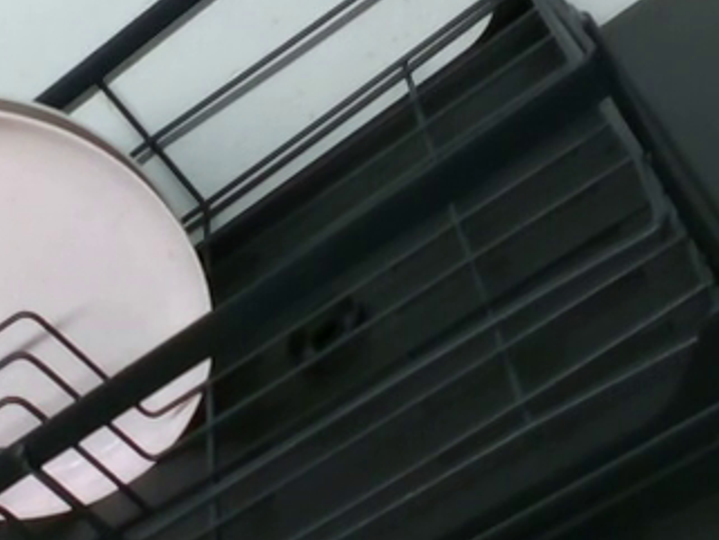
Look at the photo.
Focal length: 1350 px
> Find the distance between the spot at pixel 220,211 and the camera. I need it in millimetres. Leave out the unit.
751
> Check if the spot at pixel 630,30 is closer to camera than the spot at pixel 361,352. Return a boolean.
false
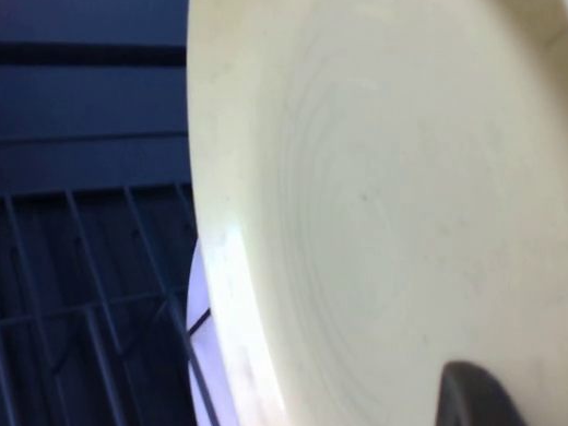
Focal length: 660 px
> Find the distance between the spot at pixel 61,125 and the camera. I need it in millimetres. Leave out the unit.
354
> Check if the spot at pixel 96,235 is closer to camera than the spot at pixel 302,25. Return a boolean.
false
